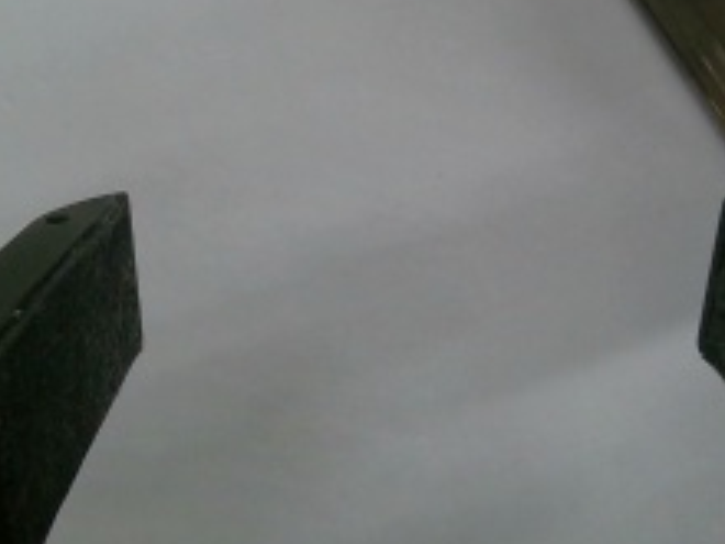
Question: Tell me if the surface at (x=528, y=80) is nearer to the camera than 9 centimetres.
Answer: nope

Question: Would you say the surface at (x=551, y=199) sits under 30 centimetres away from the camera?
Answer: yep

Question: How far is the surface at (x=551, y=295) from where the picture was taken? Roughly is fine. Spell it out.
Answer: fifteen centimetres

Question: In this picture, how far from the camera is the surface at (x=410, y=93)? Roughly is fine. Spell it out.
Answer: seventeen centimetres

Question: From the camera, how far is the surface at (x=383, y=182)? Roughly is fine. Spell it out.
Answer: sixteen centimetres

